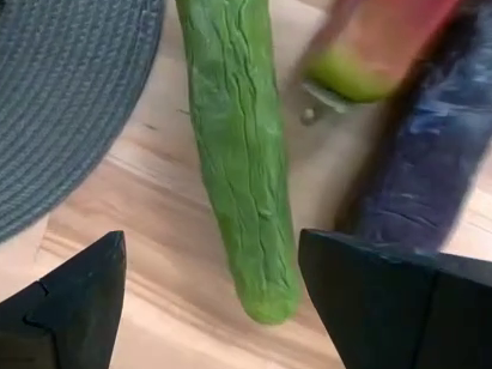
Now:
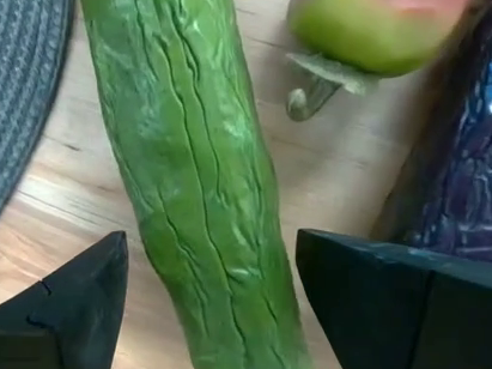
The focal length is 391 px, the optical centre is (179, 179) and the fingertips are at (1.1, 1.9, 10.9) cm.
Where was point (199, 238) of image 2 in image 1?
[244, 191]
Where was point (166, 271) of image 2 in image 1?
[222, 210]
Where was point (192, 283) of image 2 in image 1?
[237, 218]
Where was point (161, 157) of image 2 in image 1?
[226, 143]
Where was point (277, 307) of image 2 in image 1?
[285, 234]
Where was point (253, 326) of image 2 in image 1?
[270, 243]
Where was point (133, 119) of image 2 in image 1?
[212, 119]
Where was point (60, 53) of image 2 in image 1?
[149, 62]
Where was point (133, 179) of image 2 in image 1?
[207, 154]
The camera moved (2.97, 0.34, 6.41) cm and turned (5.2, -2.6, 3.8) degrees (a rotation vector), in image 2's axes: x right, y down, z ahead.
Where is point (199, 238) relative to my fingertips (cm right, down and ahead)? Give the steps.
Same point in image 1: (244, 191)
Lens distortion: small
Without the rotation = (244, 191) rotated by (-5.2, 2.6, -3.8) degrees = (265, 222)
Disparity in x = 265 − 199 = 66 px
Pixels from centre = 265 − 179 = 86 px
Depth = (focal length × move right − pixels from centre × move ahead) ÷ disparity = (391 × 2.97 − 86 × 6.41) ÷ 66 = (1161.27 − 551.26) ÷ 66 = 610.01 ÷ 66 = 9.2 cm
Right of the camera = (x − centre x) × depth ÷ focal length = (199 − 179) × 9.2 ÷ 391 = 0.5 cm
Down from the camera = (y − centre y) × depth ÷ focal length = (238 − 179) × 9.2 ÷ 391 = 1.4 cm
Offset = (right, down, depth) − fingertips = (0.5, 1.4, 9.2) − (1.1, 1.9, 10.9) = (-0.6, -0.5, -1.7) cm
If I closed now, would that point be between the fingertips? maybe
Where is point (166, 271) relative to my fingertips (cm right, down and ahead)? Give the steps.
Same point in image 1: (222, 210)
Lens distortion: small
Without the rotation = (222, 210) rotated by (-5.2, 2.6, -3.8) degrees = (244, 243)
Disparity in x = 244 − 166 = 78 px
Pixels from centre = 244 − 179 = 65 px
Depth = (focal length × move right − pixels from centre × move ahead) ÷ disparity = (391 × 2.97 − 65 × 6.41) ÷ 78 = (1161.27 − 416.65) ÷ 78 = 744.62 ÷ 78 = 9.5 cm
Right of the camera = (x − centre x) × depth ÷ focal length = (166 − 179) × 9.5 ÷ 391 = -0.3 cm
Down from the camera = (y − centre y) × depth ÷ focal length = (271 − 179) × 9.5 ÷ 391 = 2.2 cm
Offset = (right, down, depth) − fingertips = (-0.3, 2.2, 9.5) − (1.1, 1.9, 10.9) = (-1.4, 0.3, -1.4) cm
If I closed now, would that point be between the fingertips? yes
